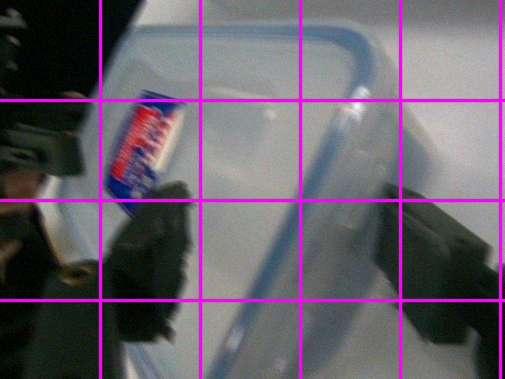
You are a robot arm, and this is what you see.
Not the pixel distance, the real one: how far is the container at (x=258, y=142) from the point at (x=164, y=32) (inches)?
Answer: 4.1 inches
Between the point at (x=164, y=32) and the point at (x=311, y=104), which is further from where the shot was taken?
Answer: the point at (x=164, y=32)
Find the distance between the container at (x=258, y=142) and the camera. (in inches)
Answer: 4.0 inches
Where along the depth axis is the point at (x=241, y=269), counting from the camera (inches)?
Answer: 3.6 inches
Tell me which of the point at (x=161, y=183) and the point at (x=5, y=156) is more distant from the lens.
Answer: the point at (x=5, y=156)
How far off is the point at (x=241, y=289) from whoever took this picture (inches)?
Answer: 3.5 inches
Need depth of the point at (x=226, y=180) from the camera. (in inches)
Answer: 4.2 inches
